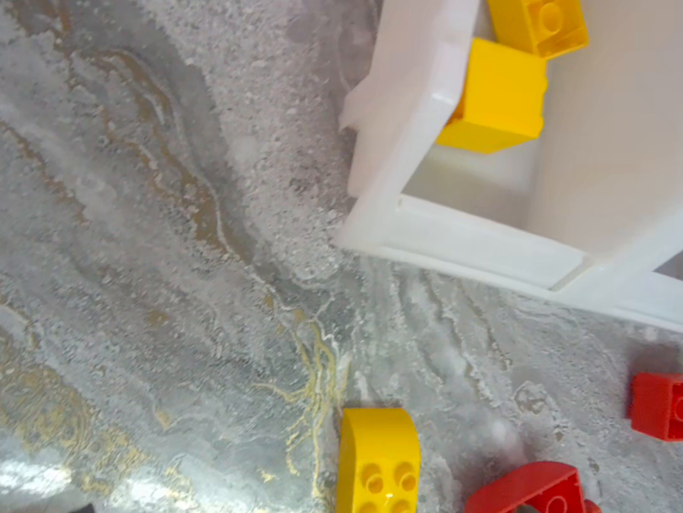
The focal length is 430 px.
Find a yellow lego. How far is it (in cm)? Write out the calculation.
Position in the image: (381, 456)
Opposite edges: (338, 480), (417, 486)
Span in the image = sqrt((417 - 338)**2 + (486 - 480)**2) = 79 px
True span ~ 3.5 cm
Depth = focal length * true span / span in the image = 430 * 3.5 / 79 = 19.1 cm
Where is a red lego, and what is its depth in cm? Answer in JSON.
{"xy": [680, 405], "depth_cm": 24.4}
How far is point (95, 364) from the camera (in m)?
0.172
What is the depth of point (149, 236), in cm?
17.5
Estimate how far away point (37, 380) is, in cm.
16.6
